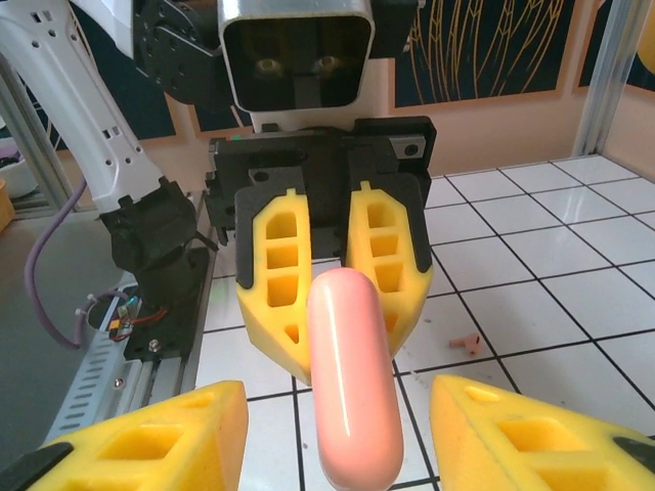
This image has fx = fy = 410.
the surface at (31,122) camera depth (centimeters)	65
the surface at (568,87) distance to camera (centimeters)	75
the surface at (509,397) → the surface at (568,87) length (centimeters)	86
